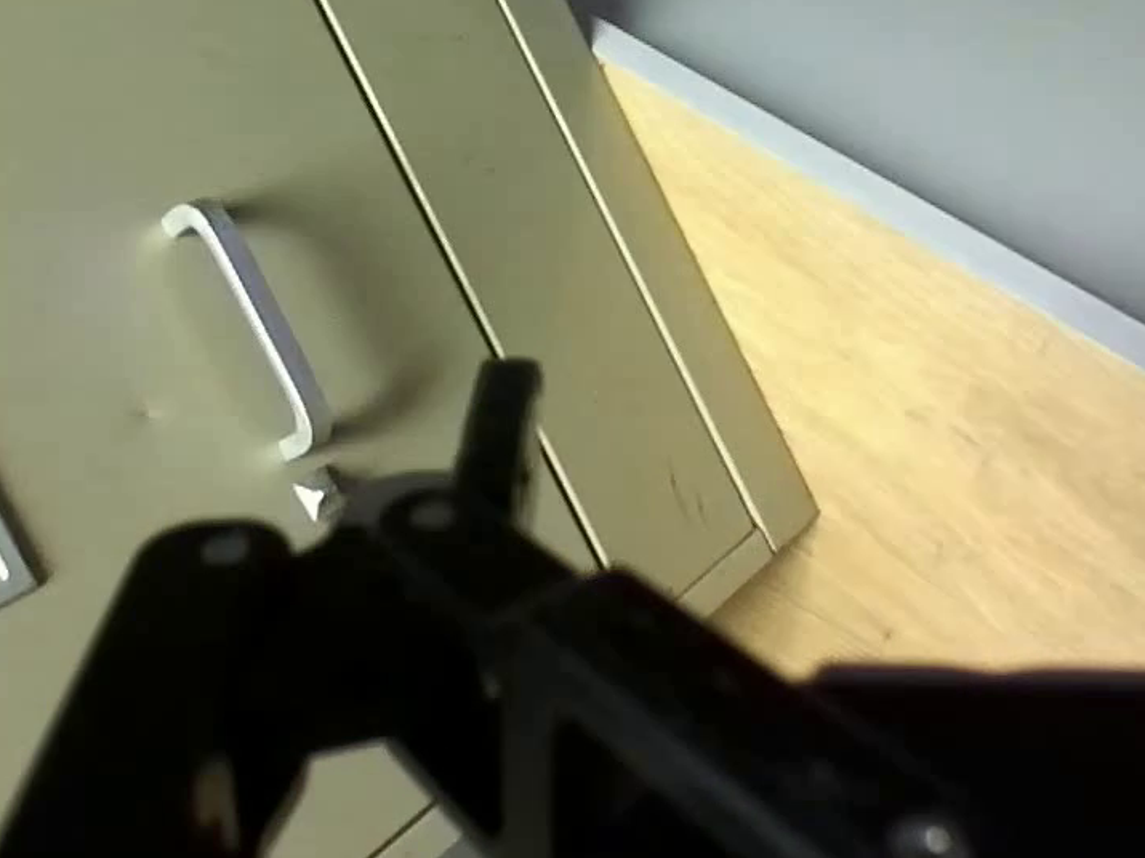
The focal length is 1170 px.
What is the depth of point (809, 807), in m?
0.072
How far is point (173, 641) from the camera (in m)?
0.096
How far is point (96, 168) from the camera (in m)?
0.404
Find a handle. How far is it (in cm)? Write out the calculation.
Position in the image: (202, 218)
Edge pixels: (188, 203), (314, 448)
Size in the image = √((314 − 188)² + (448 − 203)²) = 276 px
True size ≈ 9.3 cm
Depth = focal length × true size / size in the image = 1170 × 9.3 / 276 = 39.4 cm
